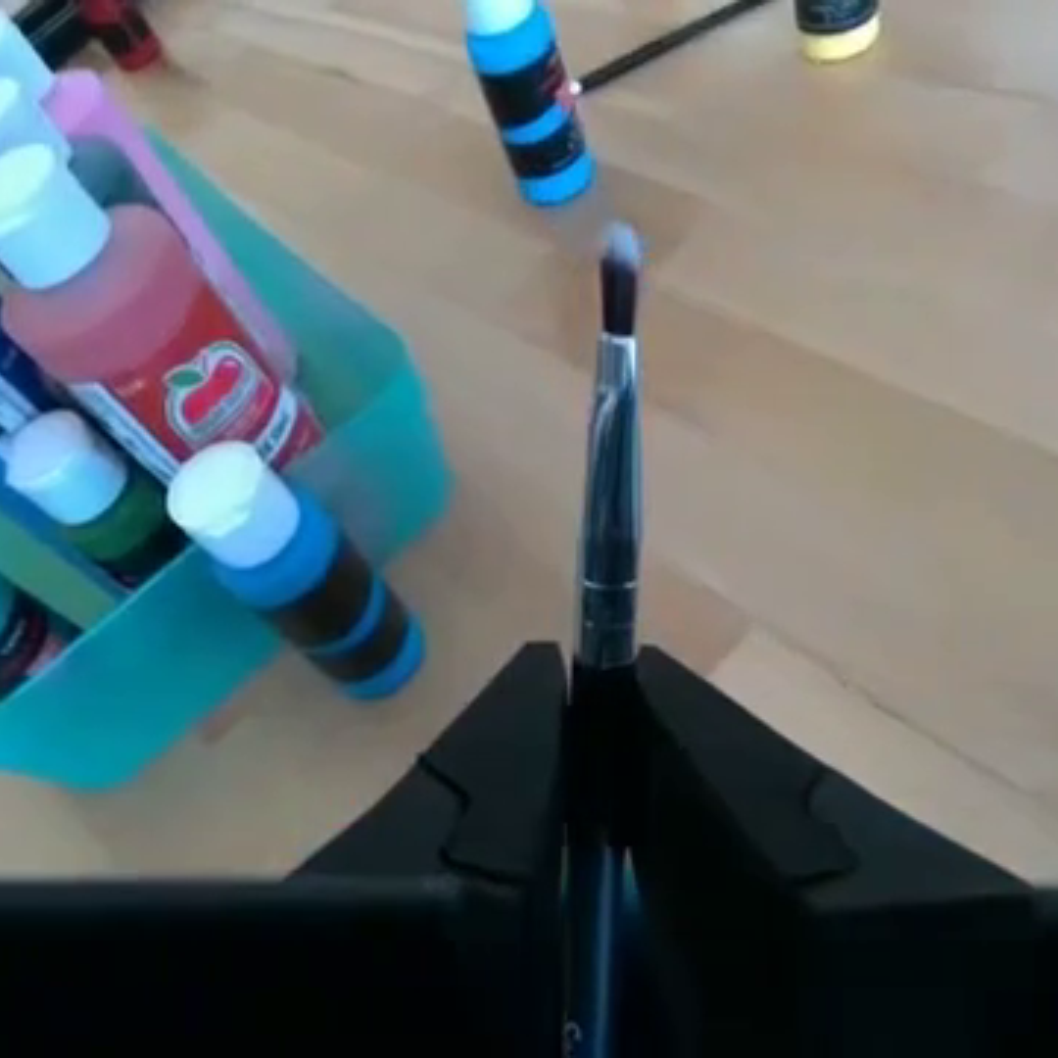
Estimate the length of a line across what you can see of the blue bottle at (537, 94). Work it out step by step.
Actual span ≈ 3.3 cm
Edge pixels: (489, 110), (570, 84)
Span in the image = √((570 - 489)² + (110 - 84)²) = 85 px
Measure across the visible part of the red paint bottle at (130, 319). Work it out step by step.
Actual span ≈ 4.5 cm
Edge pixels: (57, 375), (198, 269)
Span in the image = √((198 - 57)² + (375 - 269)²) = 176 px
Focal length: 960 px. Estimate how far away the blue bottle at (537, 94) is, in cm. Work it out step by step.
Depth = focal length · actual span / span in the image = 960 · 3.3 / 85 = 37.3 cm
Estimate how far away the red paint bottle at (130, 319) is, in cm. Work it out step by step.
Depth = focal length · actual span / span in the image = 960 · 4.5 / 176 = 24.5 cm
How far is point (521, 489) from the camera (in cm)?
33.5
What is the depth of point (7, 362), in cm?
26.7
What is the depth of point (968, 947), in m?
0.042
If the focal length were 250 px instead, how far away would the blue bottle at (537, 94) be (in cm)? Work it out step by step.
Depth = focal length · actual span / span in the image = 250 · 3.3 / 85 = 9.7 cm
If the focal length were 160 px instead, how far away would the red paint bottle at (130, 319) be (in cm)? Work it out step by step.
Depth = focal length · actual span / span in the image = 160 · 4.5 / 176 = 4.1 cm
